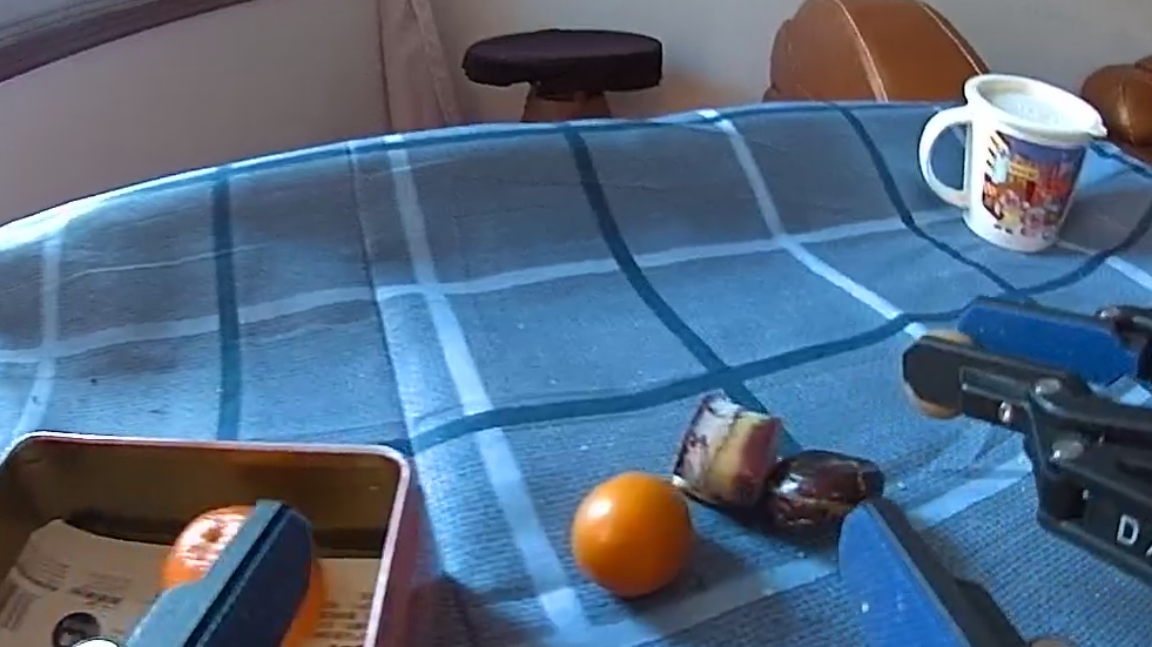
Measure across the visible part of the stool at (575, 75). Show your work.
Real size ~ 57.8 cm
Edge pixels: (465, 75), (661, 75)
Size in the image = 661 - 465 = 196 px
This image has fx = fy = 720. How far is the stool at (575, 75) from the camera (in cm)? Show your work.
Depth = focal length * real size / size in the image = 720 * 57.8 / 196 = 212.3 cm
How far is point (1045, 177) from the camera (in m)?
0.381
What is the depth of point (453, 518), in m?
0.232
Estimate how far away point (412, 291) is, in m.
0.348
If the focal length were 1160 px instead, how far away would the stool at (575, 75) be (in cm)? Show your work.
Depth = focal length * real size / size in the image = 1160 * 57.8 / 196 = 342.1 cm
